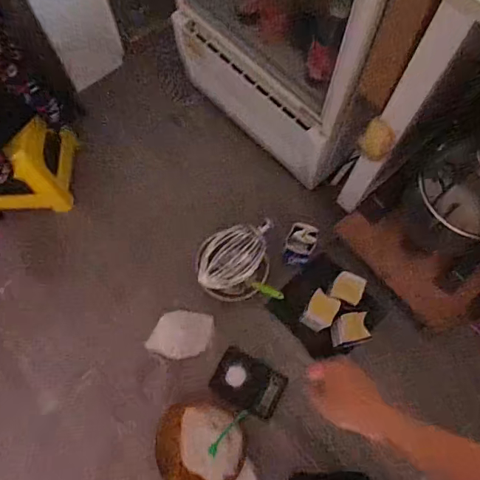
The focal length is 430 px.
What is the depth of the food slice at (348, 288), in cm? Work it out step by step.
Endpoints: (333, 281), (363, 294)
True span ≈ 8.9 cm
Apparent span = √((363 - 333)² + (294 - 281)²) = 33 px
Distance = focal length · true span / apparent span = 430 · 8.9 / 33 = 116.0 cm
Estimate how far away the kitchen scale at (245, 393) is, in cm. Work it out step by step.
Endpoints: (216, 367), (279, 400)
True span ≈ 20.3 cm
Apparent span = √((279 - 216)² + (400 - 367)²) = 71 px
Distance = focal length · true span / apparent span = 430 · 20.3 / 71 = 122.9 cm
